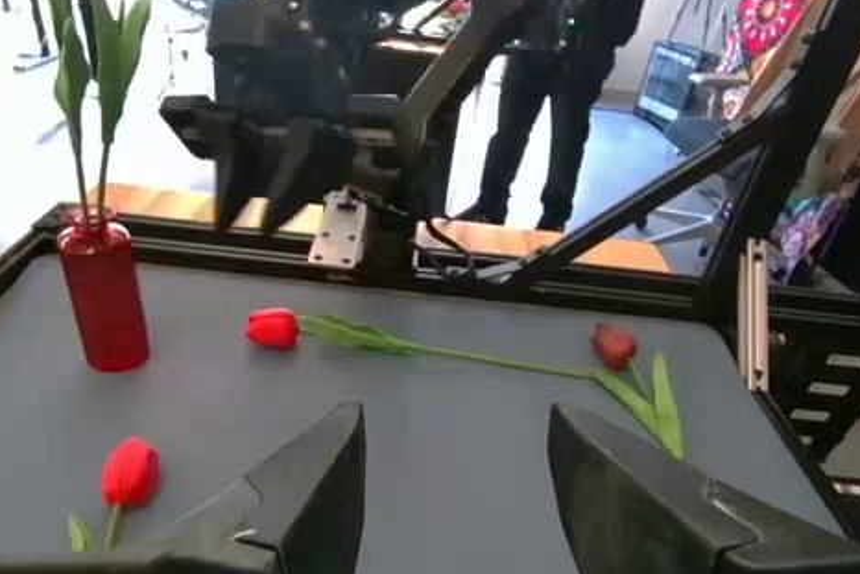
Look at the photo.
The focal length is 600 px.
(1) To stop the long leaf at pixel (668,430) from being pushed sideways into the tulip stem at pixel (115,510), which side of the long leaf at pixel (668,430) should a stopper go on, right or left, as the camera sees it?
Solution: left
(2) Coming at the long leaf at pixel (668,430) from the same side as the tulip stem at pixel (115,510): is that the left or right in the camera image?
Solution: left
